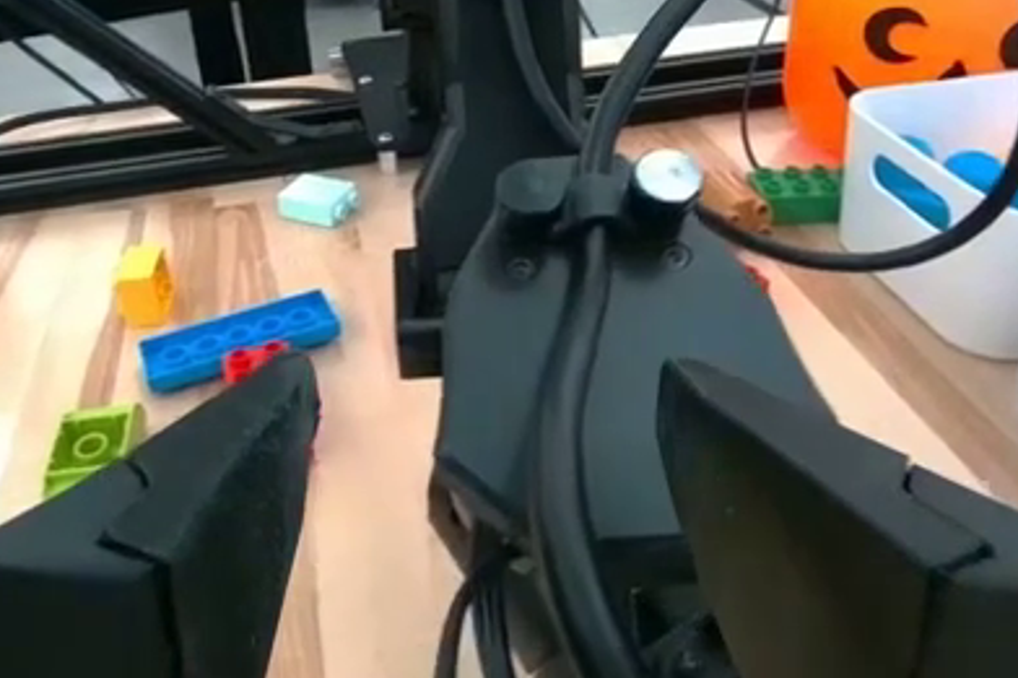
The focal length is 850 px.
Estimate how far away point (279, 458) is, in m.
0.087
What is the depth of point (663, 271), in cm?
15.1
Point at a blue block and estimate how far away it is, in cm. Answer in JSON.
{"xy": [185, 354], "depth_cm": 40.7}
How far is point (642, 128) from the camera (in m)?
0.608
